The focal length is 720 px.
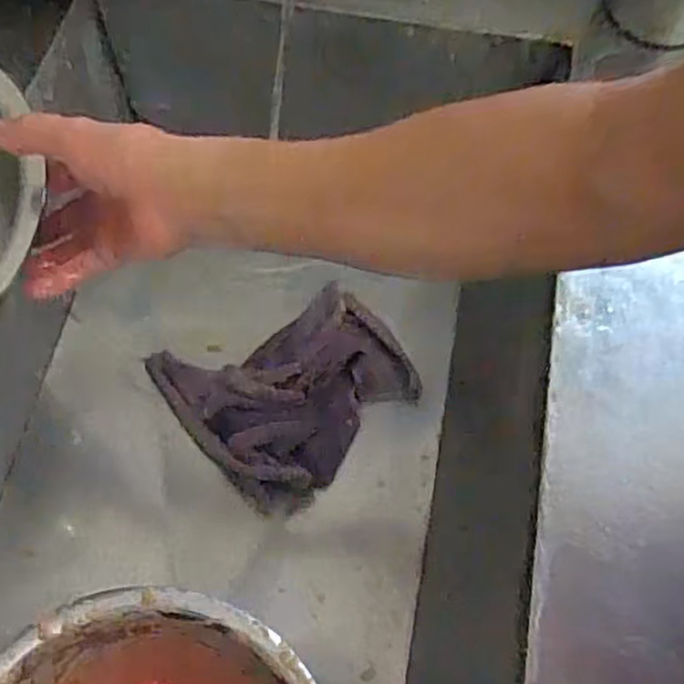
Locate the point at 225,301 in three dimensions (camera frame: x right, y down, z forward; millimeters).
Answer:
(-125, -37, 767)

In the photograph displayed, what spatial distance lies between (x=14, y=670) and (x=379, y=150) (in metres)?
0.426

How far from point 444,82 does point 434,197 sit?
442mm

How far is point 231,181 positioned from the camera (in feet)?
1.422

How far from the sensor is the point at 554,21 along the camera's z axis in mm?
810

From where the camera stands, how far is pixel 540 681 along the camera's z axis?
1.462ft

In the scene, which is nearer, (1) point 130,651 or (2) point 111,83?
(1) point 130,651

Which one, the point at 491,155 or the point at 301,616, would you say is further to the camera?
the point at 301,616

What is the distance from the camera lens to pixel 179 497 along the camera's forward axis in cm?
88.0

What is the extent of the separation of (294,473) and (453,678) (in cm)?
23.0

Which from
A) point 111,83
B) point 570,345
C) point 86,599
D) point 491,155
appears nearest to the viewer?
point 491,155

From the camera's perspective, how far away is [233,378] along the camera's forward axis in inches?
27.40

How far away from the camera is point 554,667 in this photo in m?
0.452

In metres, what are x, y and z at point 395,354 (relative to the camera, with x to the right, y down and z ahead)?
(0.050, 0.019, 0.751)

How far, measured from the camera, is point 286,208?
43.2 centimetres

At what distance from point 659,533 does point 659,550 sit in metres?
0.013

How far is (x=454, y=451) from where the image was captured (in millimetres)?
717

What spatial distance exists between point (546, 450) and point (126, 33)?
0.595 meters

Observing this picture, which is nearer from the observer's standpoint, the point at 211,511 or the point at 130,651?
the point at 130,651

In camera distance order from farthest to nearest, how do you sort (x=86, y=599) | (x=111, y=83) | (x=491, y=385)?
1. (x=111, y=83)
2. (x=491, y=385)
3. (x=86, y=599)

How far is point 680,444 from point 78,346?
56.8cm

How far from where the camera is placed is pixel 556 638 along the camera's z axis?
18.27 inches

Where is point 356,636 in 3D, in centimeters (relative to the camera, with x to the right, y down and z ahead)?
(1.3, 26.5, 61.5)
